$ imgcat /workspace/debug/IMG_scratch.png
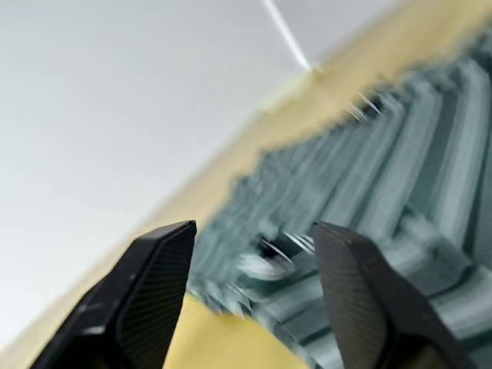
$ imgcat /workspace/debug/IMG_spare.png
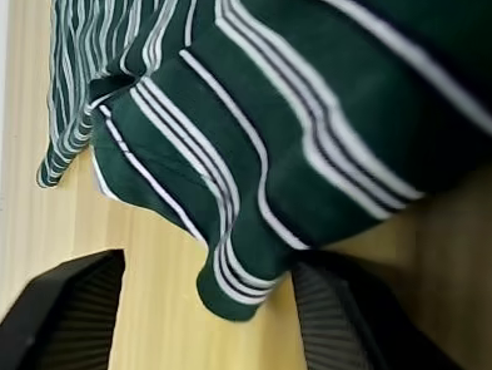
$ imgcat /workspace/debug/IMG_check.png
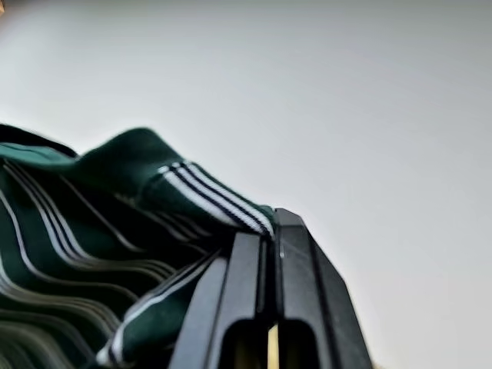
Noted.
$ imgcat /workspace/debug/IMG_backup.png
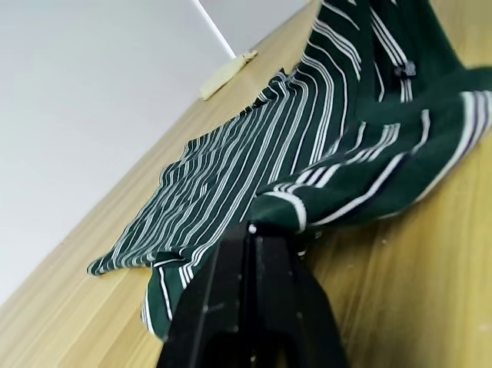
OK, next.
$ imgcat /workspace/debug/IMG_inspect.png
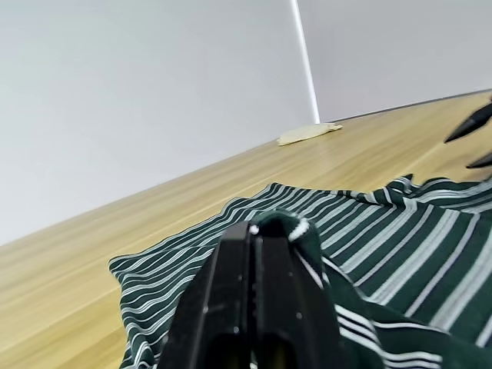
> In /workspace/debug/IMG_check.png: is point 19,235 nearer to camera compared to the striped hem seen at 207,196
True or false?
False
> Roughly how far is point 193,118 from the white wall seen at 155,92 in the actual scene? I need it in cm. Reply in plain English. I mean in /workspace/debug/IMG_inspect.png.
It comes to 12.8 centimeters.
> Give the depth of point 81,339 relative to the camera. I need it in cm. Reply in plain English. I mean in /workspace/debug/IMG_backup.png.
Maybe 23.4 centimeters.
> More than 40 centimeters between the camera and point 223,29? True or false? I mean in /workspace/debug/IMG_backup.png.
True
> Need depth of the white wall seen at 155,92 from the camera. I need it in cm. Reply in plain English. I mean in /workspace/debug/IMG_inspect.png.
It's roughly 65.7 centimeters from the lens.
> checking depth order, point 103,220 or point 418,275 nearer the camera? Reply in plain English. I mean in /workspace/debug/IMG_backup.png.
It's point 418,275.
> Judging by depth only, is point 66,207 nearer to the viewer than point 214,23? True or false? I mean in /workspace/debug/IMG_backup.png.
True
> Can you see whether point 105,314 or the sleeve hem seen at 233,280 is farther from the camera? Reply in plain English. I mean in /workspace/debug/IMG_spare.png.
I think the sleeve hem seen at 233,280.
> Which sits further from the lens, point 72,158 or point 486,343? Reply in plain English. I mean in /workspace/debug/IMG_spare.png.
Point 72,158 is further.
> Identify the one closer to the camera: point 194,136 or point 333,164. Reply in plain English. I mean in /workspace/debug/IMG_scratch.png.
Looks like point 333,164.
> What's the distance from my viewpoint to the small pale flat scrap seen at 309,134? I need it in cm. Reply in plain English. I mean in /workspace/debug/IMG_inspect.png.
I'd say 77.8 centimeters.
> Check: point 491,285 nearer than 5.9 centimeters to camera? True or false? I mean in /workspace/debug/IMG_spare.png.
False
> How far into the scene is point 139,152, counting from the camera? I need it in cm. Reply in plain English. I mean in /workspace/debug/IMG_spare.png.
13.1 centimeters.
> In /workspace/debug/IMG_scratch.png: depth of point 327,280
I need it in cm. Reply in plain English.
8.7 centimeters or so.
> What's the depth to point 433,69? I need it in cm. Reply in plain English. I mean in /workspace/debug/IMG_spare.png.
7.1 centimeters, roughly.
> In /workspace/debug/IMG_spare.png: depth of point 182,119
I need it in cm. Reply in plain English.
The camera is 11.4 centimeters from point 182,119.
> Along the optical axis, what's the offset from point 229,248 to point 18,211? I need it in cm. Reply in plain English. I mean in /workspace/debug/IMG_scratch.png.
by 26.1 centimeters
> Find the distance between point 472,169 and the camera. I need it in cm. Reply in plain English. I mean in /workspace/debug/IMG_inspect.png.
It's 28.3 centimeters away.
